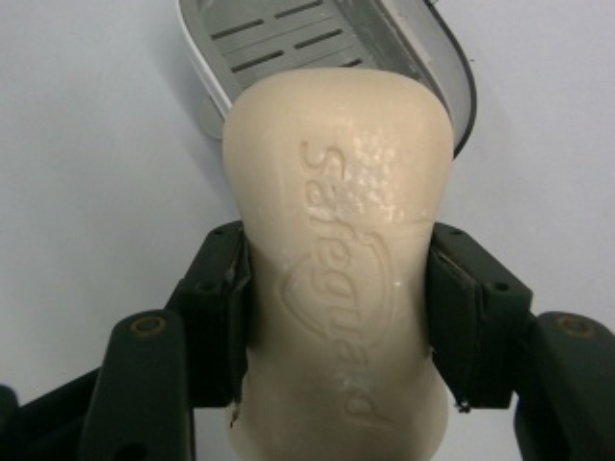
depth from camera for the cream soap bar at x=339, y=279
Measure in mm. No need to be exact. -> 81 millimeters, roughly.
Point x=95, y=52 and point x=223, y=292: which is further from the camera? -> Point x=95, y=52 lies farther out.
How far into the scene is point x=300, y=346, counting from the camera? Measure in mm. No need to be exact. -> 82 millimeters or so.
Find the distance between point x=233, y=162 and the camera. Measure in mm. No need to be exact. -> The depth is 87 millimeters.
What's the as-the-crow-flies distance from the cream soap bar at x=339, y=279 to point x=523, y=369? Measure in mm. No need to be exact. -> Somewhere around 35 millimeters.
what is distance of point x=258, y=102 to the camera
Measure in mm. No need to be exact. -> That's 84 millimeters.
